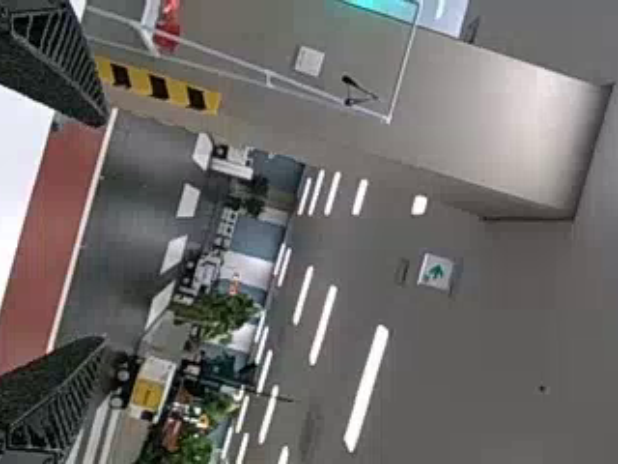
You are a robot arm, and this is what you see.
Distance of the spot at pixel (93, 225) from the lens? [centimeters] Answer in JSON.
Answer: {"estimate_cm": 310}
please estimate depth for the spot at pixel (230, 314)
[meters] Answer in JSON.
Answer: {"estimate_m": 9.31}
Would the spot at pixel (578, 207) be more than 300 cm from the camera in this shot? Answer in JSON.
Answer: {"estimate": false}
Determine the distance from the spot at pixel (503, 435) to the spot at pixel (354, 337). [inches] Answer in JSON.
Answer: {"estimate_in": 113}
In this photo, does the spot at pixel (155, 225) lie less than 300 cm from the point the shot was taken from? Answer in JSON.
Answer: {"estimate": false}
